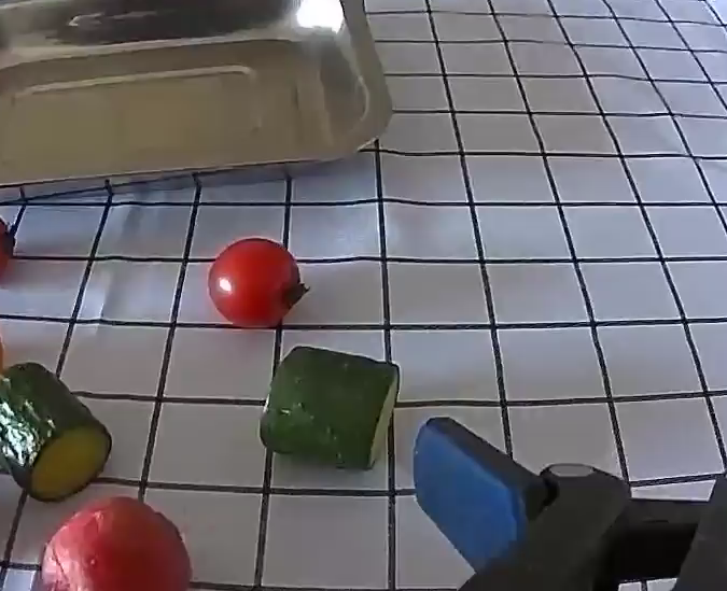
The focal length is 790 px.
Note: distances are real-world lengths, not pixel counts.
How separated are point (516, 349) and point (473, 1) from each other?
0.914ft

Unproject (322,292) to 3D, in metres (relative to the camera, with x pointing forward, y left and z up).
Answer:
(0.322, 0.016, 0.001)

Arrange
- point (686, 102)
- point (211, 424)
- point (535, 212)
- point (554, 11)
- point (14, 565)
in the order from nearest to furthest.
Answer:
point (14, 565) → point (211, 424) → point (535, 212) → point (686, 102) → point (554, 11)

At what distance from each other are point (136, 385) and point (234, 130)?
15.8 centimetres

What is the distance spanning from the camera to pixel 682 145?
395 mm

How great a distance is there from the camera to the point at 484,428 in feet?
0.921

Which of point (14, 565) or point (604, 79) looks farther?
point (604, 79)

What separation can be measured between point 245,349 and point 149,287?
52mm

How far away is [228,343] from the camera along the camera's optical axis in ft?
0.991

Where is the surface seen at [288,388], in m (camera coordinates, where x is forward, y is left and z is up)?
(0.250, 0.023, -0.029)

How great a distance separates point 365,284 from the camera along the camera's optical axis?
0.325 metres

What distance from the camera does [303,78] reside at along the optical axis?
42.4 centimetres

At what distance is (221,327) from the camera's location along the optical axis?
0.307 metres

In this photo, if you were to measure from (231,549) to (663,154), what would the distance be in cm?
28.6

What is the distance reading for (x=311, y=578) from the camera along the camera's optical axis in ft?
0.789

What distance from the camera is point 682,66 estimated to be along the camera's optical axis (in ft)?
1.476

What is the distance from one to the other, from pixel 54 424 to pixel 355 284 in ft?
0.448

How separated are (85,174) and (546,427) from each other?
0.209 metres

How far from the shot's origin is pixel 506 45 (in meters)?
0.457

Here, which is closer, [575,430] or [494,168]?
[575,430]

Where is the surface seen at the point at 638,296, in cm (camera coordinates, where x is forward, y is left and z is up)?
(32.4, -11.6, -0.2)

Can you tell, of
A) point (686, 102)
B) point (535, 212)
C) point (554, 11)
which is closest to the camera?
point (535, 212)

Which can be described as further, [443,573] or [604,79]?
[604,79]
